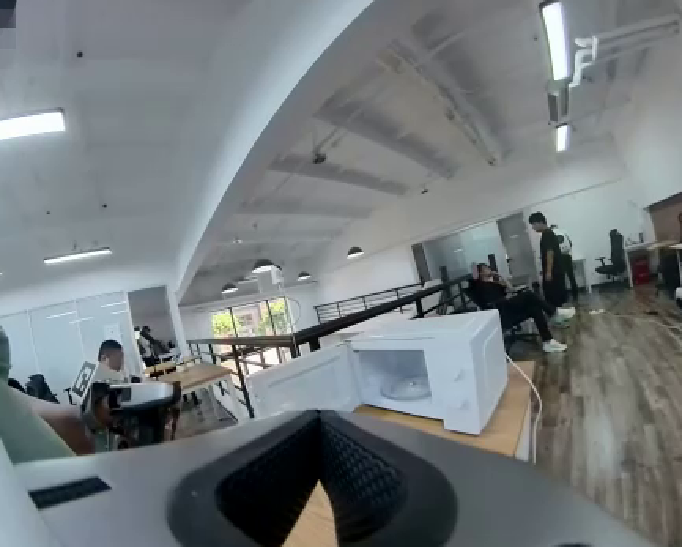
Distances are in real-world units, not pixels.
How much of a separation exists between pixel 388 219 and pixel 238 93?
5752mm

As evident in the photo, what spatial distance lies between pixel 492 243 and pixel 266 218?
232.35 inches

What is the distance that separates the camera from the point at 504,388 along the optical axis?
624mm

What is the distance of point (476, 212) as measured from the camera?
18.500ft

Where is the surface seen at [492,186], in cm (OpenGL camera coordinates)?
(370.4, 217.5, -528.2)

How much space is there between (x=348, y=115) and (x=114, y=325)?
5.80m

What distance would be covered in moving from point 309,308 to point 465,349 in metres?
6.00

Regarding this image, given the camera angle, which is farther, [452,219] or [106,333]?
[452,219]

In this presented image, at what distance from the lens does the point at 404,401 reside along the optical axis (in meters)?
0.66

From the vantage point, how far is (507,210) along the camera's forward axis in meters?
5.11

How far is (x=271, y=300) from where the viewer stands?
570.6 cm

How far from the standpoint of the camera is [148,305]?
14.214 feet

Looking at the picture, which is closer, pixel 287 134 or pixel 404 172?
pixel 287 134

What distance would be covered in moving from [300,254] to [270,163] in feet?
17.94

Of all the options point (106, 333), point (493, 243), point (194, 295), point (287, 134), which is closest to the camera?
point (287, 134)

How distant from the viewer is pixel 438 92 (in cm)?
264.7

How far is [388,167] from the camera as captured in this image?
5171mm

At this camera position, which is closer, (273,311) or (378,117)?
(378,117)

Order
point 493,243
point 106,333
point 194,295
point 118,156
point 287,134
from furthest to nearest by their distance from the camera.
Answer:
1. point 493,243
2. point 194,295
3. point 106,333
4. point 118,156
5. point 287,134

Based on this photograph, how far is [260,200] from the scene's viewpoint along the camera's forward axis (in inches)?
191.85

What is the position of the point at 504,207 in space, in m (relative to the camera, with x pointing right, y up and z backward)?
(3.944, 1.655, -5.160)

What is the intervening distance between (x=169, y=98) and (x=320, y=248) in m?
5.34

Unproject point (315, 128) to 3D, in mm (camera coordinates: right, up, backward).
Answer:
(-348, 2185, -3325)
